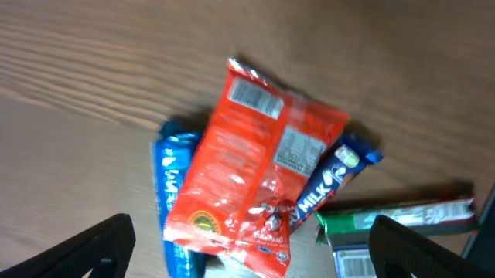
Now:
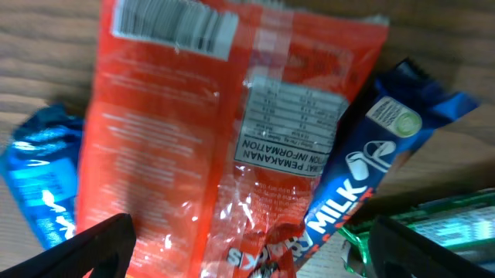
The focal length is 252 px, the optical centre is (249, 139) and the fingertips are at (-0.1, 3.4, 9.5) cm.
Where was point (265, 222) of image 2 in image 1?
[280, 192]
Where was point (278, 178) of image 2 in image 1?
[290, 173]
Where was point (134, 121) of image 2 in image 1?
[230, 137]
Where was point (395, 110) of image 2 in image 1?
[347, 153]
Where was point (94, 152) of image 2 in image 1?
[206, 148]
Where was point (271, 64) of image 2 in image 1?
[294, 123]
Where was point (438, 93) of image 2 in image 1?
[367, 149]
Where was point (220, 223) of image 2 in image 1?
[260, 189]
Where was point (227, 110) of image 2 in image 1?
[273, 140]
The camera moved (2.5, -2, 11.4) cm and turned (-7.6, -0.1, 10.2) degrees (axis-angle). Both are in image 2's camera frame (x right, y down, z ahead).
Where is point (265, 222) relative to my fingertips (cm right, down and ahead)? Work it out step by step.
Match in image 1: (280, 192)
Lens distortion: small
With the camera's turn undone = (280, 192) rotated by (7.6, 0.1, -10.2) degrees = (286, 152)
Shift in y = 152 - 222 = -70 px
Pixels from centre = 152 - 139 = 13 px
Depth = (focal length × move down - pixels from centre × move ahead) / shift = (252 × (-2) - 13 × 11.4) / (-70) = (-504 - 148.2) / (-70) = -652.2 / (-70) = 9.3 cm
Right of the camera = (x - centre x) × depth / focal length = (265 - 249) × 9.3 / 252 = 0.6 cm
Down from the camera = (y - centre y) × depth / focal length = (222 - 139) × 9.3 / 252 = 3.1 cm
From the fingertips = (right, down, depth) - fingertips = (0.6, 3.1, 9.3) - (-0.1, 3.4, 9.5) = (0.7, -0.3, -0.2) cm
Between the fingers? yes
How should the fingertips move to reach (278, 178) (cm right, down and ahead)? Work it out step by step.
Match in image 1: (290, 173)
Lens distortion: small
With the camera's turn undone = (290, 173) rotated by (7.6, 0.1, -10.2) degrees = (293, 132)
Shift in y = 132 - 178 = -46 px
Pixels from centre = 132 - 139 = -7 px
Depth = (focal length × move down - pixels from centre × move ahead) / shift = (252 × (-2) - (-7) × 11.4) / (-46) = (-504 - (-79.8)) / (-46) = -424.2 / (-46) = 9.2 cm
Right of the camera = (x - centre x) × depth / focal length = (278 - 249) × 9.2 / 252 = 1.1 cm
Down from the camera = (y - centre y) × depth / focal length = (178 - 139) × 9.2 / 252 = 1.4 cm
From the fingertips = (right, down, depth) - fingertips = (1.1, 1.4, 9.2) - (-0.1, 3.4, 9.5) = (1.2, -2.0, -0.3) cm
Between the fingers? no
